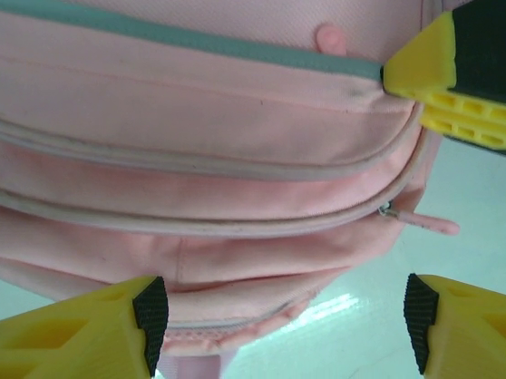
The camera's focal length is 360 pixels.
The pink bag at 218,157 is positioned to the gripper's left.
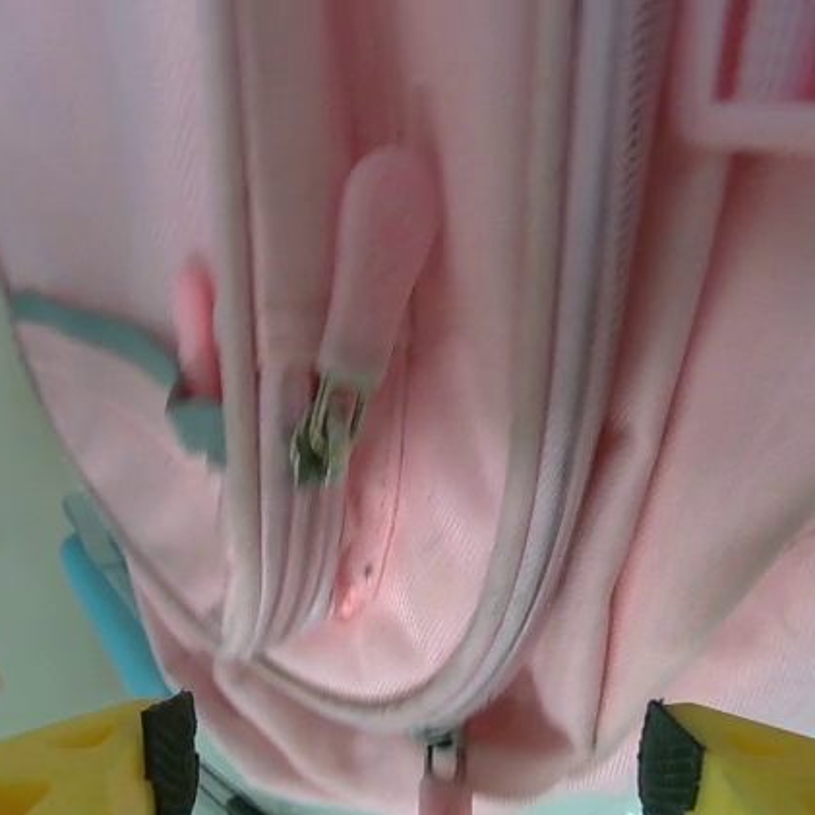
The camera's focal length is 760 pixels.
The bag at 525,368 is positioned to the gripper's right.
